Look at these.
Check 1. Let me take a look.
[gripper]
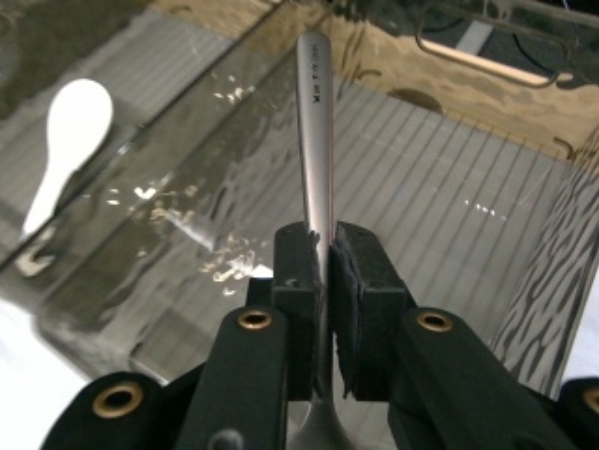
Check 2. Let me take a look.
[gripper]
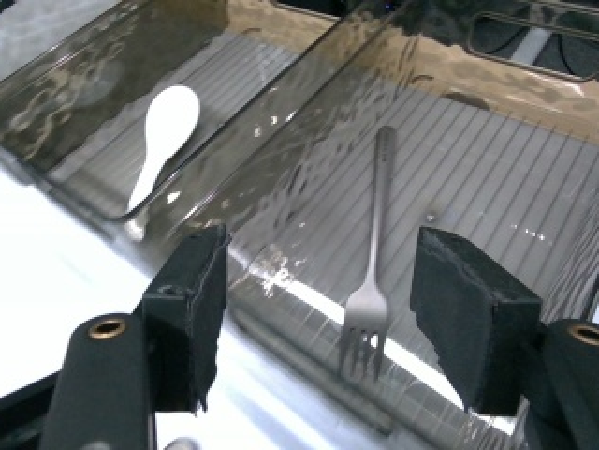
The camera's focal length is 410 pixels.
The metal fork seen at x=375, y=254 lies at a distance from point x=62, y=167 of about 256 mm.
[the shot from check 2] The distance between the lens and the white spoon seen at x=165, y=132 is 309 mm.
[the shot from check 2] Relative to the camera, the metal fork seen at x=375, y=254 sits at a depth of 247 mm.
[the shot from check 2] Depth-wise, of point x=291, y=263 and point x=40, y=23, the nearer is point x=291, y=263.
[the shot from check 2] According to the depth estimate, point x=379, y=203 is 268 mm from the camera.
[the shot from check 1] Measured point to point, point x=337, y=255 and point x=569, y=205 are 171 mm apart.
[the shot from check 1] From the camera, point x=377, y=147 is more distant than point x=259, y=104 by 63 mm.
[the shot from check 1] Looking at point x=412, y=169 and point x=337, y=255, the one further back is point x=412, y=169.
